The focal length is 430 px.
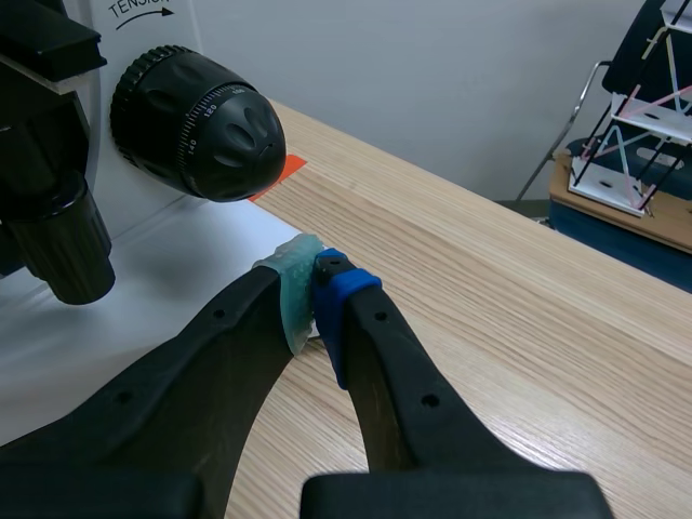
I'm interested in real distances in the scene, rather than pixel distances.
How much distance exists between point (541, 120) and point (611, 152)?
0.27 metres

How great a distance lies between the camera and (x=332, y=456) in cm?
21.4

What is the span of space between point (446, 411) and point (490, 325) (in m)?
0.23

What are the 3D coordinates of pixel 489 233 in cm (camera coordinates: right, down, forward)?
(11.2, -2.0, 34.7)

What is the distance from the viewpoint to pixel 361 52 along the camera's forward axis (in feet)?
3.28

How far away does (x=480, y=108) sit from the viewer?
1.15 m

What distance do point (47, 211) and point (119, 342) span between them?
0.08 meters

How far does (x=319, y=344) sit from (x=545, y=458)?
0.14 metres

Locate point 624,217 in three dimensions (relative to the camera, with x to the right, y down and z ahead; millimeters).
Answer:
(558, -81, 860)

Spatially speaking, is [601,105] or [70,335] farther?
[601,105]

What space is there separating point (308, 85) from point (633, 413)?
0.97 m

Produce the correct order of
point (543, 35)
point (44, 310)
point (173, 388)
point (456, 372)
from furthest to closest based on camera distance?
point (543, 35) → point (456, 372) → point (44, 310) → point (173, 388)

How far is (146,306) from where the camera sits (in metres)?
0.20

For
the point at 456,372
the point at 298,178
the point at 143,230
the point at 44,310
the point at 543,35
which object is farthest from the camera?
the point at 543,35

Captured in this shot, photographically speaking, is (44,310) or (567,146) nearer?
(44,310)

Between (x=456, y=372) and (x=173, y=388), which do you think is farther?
(x=456, y=372)

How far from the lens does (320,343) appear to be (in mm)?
257

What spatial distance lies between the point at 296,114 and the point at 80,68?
367 millimetres

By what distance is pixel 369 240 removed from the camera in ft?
1.06

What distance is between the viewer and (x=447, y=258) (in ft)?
1.05

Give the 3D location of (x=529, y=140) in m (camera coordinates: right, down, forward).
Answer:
(0.504, -0.335, 1.202)

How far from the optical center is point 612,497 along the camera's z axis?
8.52 inches

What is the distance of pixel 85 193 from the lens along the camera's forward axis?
13.7cm
